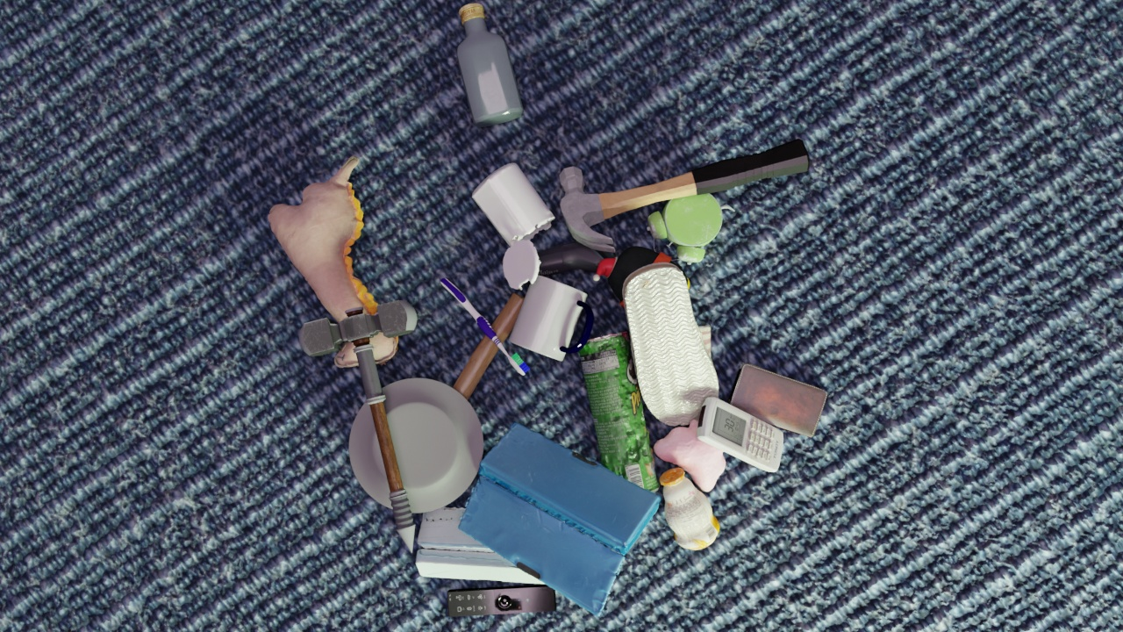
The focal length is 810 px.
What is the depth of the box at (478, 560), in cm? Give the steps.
Edge pixels: (418, 572), (542, 581)
Physical size ≈ 17.0 cm
Size in pixels = sqrt((542 - 418)^2 + (581 - 572)^2) = 124 px
Depth = focal length * physical size / size in pixels = 810 * 17.0 / 124 = 111.0 cm
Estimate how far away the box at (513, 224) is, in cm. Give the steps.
Edge pixels: (491, 173), (535, 281)
Physical size ≈ 15.7 cm
Size in pixels = sqrt((535 - 491)^2 + (281 - 173)^2) = 117 px
Depth = focal length * physical size / size in pixels = 810 * 15.7 / 117 = 108.7 cm
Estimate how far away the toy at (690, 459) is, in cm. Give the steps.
Edge pixels: (656, 442), (714, 487)
Physical size ≈ 10.0 cm
Size in pixels = sqrt((714 - 656)^2 + (487 - 442)^2) = 73 px
Depth = focal length * physical size / size in pixels = 810 * 10.0 / 73 = 111.0 cm
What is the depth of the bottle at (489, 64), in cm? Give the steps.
Edge pixels: (470, 3), (500, 123)
Physical size ≈ 17.2 cm
Size in pixels = sqrt((500 - 470)^2 + (123 - 3)^2) = 124 px
Depth = focal length * physical size / size in pixels = 810 * 17.2 / 124 = 112.4 cm
